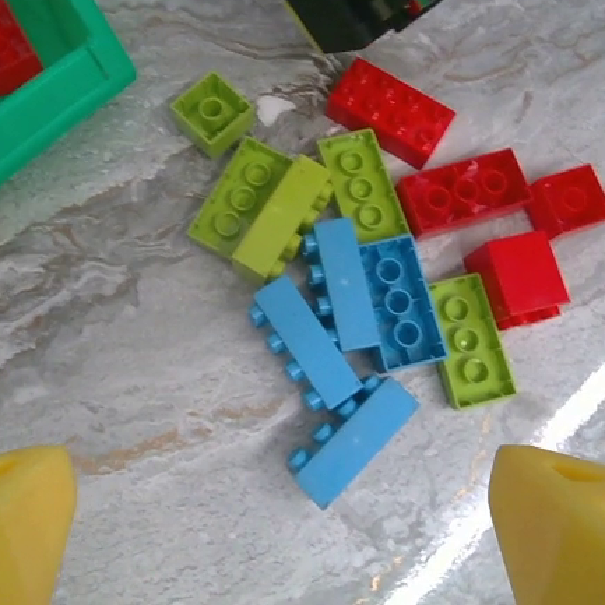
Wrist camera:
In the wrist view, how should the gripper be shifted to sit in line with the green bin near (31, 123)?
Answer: left 4.8 inches / up 0.9 inches
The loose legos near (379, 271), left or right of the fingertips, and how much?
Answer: right 2.0 inches
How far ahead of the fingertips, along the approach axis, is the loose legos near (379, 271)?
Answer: roughly 7.1 inches
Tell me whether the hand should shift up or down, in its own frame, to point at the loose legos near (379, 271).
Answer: down
